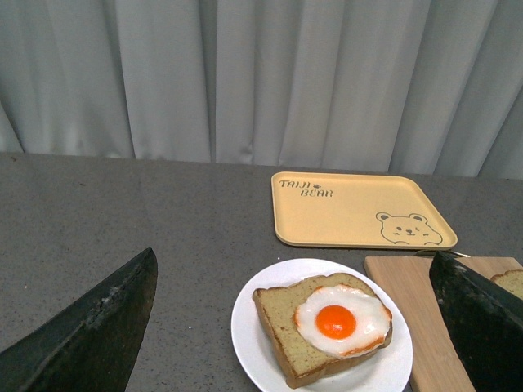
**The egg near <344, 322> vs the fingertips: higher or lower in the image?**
Lower.

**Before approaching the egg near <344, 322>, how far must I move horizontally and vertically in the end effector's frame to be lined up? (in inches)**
3.0 inches right / 7.9 inches down.

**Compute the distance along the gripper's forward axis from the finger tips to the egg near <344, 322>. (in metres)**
About 0.145 metres.

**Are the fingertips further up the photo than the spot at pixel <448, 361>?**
Yes.

